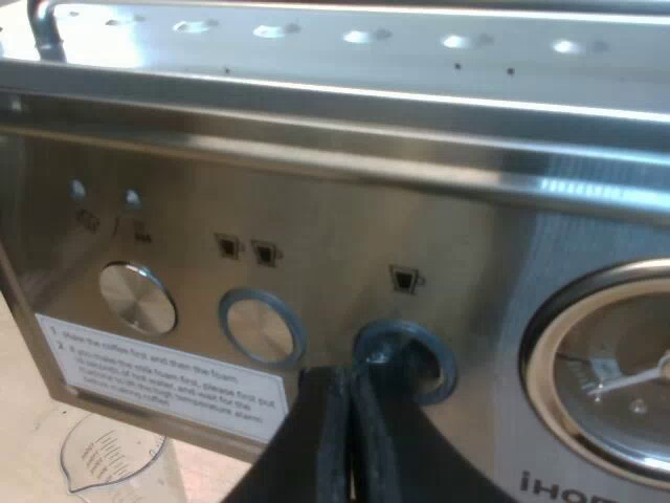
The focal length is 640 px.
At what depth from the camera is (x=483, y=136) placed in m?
0.091

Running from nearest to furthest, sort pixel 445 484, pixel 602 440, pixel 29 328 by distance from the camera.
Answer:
pixel 445 484 < pixel 602 440 < pixel 29 328

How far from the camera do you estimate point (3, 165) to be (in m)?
0.132

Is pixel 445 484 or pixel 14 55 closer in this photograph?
pixel 445 484

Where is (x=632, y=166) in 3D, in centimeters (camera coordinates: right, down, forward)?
(3.8, -1.3, 8.5)

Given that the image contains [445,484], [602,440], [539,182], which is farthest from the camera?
[602,440]

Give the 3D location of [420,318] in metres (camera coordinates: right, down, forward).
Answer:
(0.013, 0.010, 0.113)

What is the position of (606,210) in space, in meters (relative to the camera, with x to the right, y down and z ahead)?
(0.036, -0.007, 0.089)

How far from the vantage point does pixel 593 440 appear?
0.371 ft

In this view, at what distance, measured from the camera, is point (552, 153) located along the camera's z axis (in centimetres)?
8.8

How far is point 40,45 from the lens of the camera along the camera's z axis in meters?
0.124

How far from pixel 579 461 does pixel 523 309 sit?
0.034 metres

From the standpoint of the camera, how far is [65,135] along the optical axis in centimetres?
12.1

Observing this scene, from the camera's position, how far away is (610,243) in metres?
0.092

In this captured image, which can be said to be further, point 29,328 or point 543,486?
point 29,328

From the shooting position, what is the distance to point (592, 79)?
0.303ft

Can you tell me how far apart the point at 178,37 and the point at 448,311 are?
0.236ft

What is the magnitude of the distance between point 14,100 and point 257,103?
0.171ft

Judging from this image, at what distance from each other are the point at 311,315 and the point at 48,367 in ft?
0.296

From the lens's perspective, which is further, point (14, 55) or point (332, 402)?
point (14, 55)

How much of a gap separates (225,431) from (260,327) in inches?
1.60

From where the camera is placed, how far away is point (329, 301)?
0.119 meters
